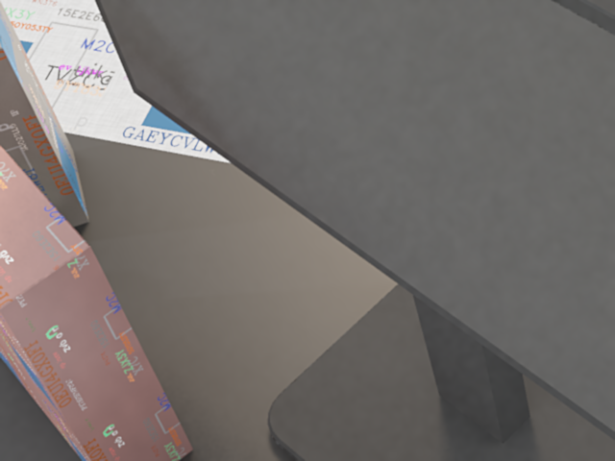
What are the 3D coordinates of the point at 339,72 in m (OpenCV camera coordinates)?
(0.016, -0.077, 0.822)

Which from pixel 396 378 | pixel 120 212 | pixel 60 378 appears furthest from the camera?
pixel 120 212

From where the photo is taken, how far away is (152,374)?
1.023m

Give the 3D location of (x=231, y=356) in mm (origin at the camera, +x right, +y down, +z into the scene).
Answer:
(-51, 85, 1136)

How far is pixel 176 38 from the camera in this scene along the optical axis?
37.96 inches

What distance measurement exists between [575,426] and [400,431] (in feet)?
0.357

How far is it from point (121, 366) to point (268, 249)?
0.212 meters

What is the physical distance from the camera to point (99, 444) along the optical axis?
40.65 inches

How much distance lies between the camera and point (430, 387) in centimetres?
107.9

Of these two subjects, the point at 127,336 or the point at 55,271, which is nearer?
the point at 55,271

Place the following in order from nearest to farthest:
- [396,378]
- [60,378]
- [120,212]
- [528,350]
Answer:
[528,350] → [60,378] → [396,378] → [120,212]

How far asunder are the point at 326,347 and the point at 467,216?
0.321m

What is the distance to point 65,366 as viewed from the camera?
970 millimetres

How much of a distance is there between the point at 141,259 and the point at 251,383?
14.0 cm

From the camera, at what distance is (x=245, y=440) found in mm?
1094

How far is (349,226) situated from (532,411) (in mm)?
190

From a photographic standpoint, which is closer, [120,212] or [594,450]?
[594,450]

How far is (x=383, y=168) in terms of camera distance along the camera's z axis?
0.862 m

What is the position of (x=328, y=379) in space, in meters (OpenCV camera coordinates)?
(0.013, 0.097, 1.098)

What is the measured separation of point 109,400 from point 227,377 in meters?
0.131

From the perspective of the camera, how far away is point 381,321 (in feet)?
3.664

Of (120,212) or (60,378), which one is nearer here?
(60,378)

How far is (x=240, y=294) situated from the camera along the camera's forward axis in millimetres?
1166
